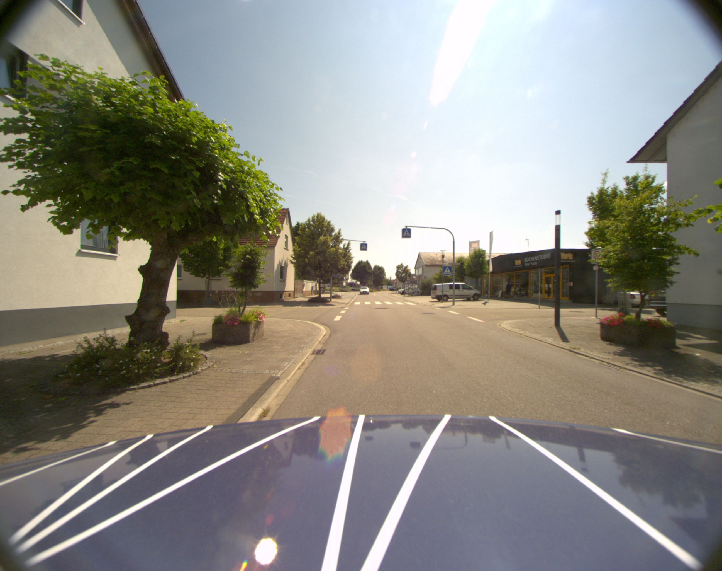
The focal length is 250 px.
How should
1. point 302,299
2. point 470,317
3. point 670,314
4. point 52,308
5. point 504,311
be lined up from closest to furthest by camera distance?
point 52,308, point 670,314, point 470,317, point 504,311, point 302,299

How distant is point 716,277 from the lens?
7.88 m

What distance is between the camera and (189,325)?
9.91 meters

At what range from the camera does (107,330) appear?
7070 mm

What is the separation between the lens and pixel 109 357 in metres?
3.92

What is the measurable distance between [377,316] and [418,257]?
203 feet

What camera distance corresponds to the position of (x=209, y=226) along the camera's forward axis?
16.8ft

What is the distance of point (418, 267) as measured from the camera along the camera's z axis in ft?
243

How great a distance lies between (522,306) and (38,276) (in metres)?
24.5

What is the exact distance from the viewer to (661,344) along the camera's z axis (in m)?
6.47

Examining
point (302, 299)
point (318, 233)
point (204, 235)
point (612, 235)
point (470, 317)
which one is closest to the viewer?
point (204, 235)

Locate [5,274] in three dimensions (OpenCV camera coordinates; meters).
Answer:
(-7.16, -0.27, 5.09)

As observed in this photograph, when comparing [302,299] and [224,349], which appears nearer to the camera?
[224,349]

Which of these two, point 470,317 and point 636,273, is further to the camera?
point 470,317

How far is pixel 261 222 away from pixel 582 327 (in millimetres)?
12488

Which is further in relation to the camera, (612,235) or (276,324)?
(276,324)

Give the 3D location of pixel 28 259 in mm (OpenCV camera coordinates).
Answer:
(-7138, -618, 5425)

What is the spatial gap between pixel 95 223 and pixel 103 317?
4464mm

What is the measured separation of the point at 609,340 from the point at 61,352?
13910 mm

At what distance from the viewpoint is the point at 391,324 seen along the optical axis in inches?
441

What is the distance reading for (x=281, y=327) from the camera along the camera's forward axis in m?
10.1

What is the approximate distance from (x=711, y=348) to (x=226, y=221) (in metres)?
12.1

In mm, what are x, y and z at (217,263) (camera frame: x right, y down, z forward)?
(-10046, -1747, 17555)
